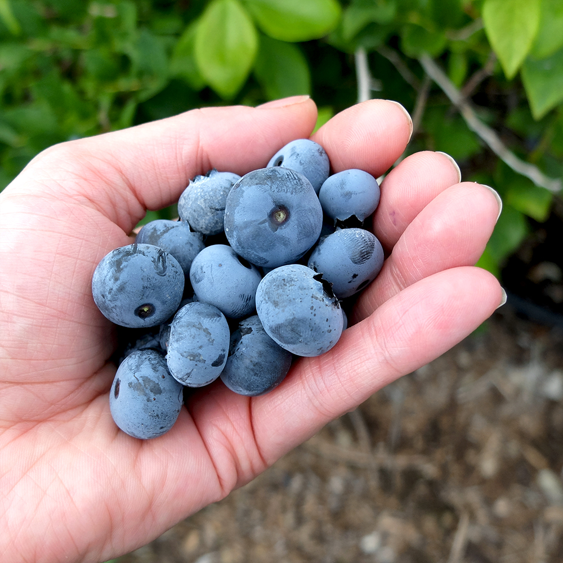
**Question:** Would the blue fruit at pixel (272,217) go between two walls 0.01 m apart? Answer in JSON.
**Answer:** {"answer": false}

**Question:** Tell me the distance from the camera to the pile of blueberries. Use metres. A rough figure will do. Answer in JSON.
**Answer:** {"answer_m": 0.17}

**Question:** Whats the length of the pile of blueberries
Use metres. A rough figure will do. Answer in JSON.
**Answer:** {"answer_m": 0.08}

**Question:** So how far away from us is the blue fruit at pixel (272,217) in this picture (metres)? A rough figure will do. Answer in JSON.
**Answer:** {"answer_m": 0.17}

